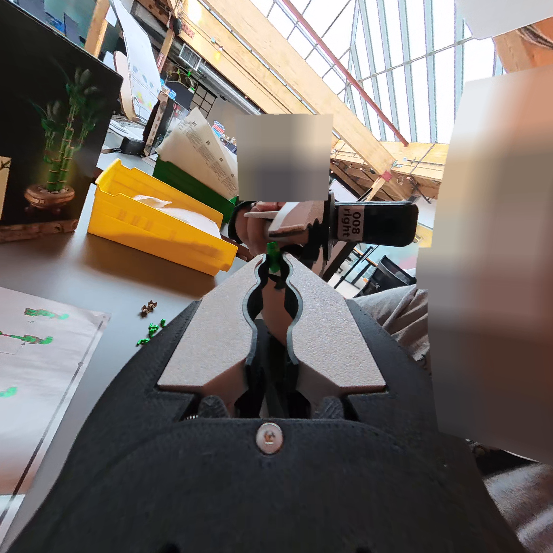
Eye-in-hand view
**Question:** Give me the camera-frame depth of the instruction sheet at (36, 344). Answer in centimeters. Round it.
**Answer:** 25cm

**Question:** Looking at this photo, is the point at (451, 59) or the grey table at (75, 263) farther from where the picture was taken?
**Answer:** the point at (451, 59)

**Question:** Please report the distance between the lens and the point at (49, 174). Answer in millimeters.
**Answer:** 319mm

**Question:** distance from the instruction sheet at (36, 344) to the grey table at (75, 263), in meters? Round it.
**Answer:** 0.16m

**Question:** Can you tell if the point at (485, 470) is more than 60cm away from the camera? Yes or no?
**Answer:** no

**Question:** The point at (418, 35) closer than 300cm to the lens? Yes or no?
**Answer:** no

